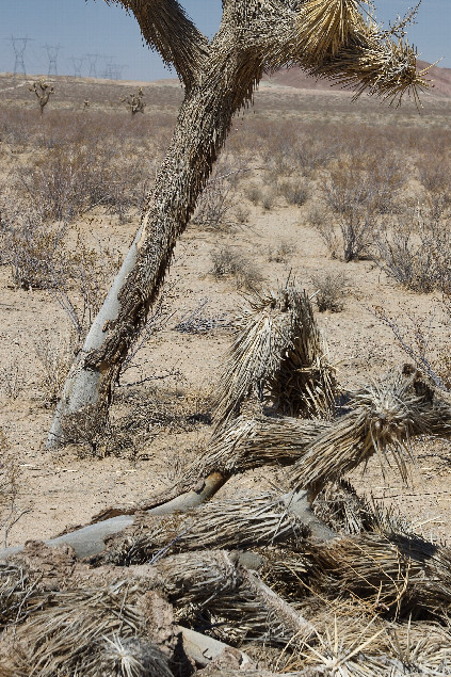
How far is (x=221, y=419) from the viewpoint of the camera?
381 centimetres

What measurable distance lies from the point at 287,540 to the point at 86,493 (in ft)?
7.58

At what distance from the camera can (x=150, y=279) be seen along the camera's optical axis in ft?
19.4

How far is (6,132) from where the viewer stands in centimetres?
2508

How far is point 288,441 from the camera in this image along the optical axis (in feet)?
11.5

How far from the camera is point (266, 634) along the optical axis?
3.35 metres

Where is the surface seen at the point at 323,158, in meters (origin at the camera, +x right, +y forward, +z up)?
(2.43, 22.45, 4.47)

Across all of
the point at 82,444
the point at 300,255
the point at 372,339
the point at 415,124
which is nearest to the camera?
the point at 82,444

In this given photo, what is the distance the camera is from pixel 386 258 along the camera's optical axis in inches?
443

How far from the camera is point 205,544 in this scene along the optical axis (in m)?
3.41

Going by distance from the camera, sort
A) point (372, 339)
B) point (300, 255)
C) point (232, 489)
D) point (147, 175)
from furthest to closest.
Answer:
1. point (147, 175)
2. point (300, 255)
3. point (372, 339)
4. point (232, 489)

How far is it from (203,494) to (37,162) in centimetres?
1599

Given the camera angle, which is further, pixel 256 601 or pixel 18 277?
pixel 18 277

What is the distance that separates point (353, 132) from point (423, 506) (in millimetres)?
27359

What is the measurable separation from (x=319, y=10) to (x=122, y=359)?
2582 millimetres

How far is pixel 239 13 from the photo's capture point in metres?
5.44

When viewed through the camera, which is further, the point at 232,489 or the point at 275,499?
the point at 232,489

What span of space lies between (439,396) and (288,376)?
34.8 inches

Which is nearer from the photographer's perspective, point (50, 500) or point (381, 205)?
point (50, 500)

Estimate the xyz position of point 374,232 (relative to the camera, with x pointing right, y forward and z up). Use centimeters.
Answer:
(210, 1280, 149)

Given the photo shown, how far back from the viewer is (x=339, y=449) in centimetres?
318

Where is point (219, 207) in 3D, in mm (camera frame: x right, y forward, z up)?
(-101, 14367, 2060)

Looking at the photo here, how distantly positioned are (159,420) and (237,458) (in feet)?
10.5
